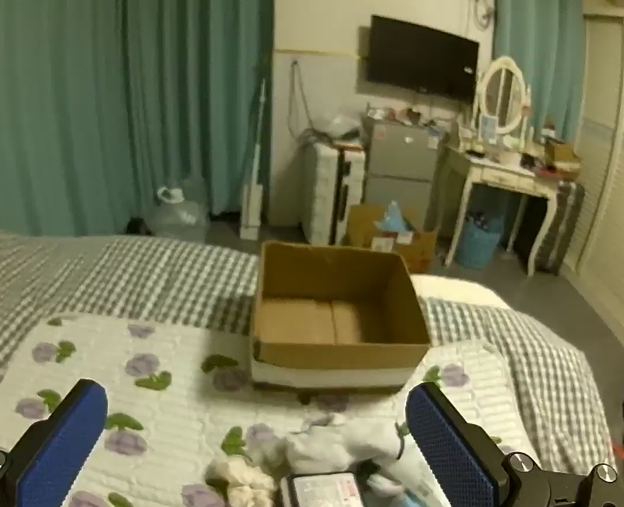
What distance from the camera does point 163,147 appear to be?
7.050ft

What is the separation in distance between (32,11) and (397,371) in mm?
1688

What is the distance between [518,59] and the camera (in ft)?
6.098

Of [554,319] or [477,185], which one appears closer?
[554,319]

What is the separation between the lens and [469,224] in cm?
205.7

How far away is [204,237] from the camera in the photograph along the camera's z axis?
72.25 inches

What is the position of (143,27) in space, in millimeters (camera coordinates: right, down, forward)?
(-959, -1430, 1728)

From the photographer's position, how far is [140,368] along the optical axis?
0.431 meters

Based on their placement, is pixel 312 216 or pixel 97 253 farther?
pixel 312 216

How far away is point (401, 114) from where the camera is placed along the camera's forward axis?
196.1cm

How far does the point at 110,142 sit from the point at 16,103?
2.830ft

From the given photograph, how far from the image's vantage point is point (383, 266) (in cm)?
56.8

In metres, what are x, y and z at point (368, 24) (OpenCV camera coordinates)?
(0.395, -1.377, 1.842)

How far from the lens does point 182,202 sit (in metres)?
1.669

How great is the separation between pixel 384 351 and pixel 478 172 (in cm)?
178.3

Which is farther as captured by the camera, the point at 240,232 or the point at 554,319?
the point at 240,232

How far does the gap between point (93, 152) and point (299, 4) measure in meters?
1.466
